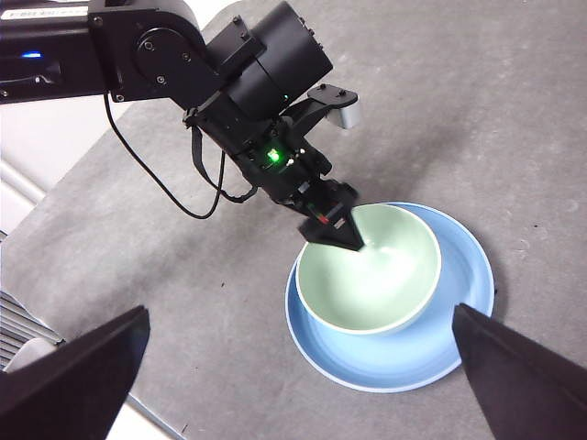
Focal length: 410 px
Input: Quick check: fingertips to the blue plate at [406, 359], along the approach axis, how far in millimetres? Reply in plain English.
Output: Something like 197 millimetres.
Input: What is the separation between the fingertips and the green bowl at [370, 291] in millimetres? Reply in plain English.
Output: roughly 302 millimetres
Input: With depth held fixed, what translation aligns the gripper with the blue plate at [406, 359] in millimetres? Reply in plain English.
Output: Go 94 millimetres to the right and 181 millimetres down.
